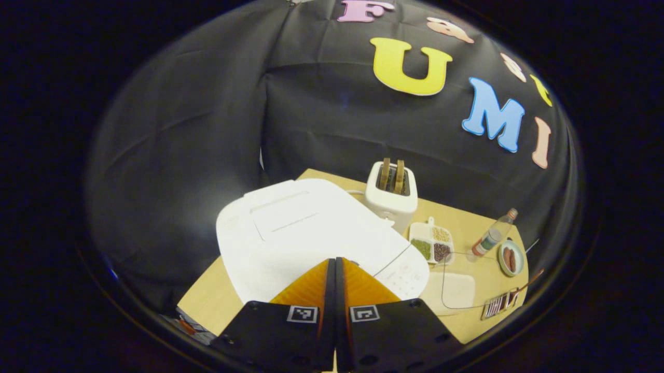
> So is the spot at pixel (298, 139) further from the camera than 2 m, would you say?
No
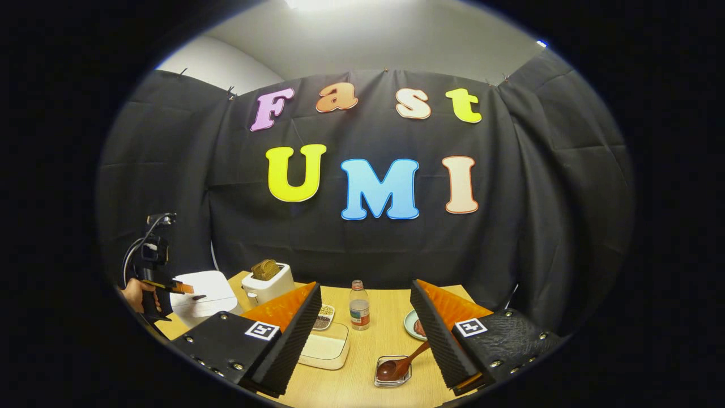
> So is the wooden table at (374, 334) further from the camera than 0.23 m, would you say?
Yes
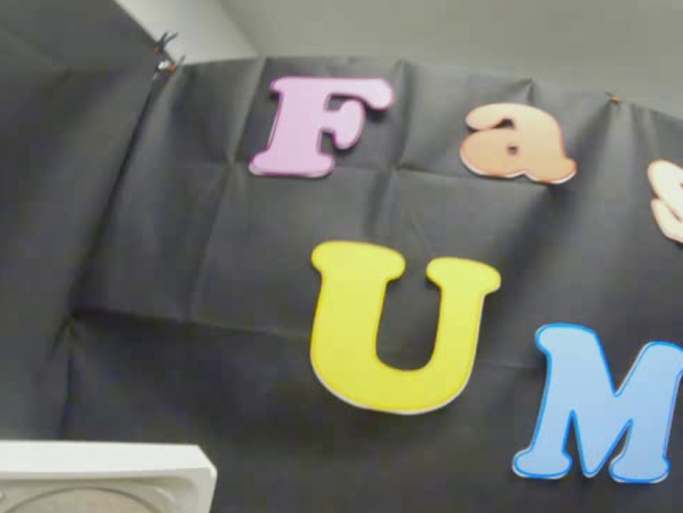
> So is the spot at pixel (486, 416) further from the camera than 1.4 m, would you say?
No
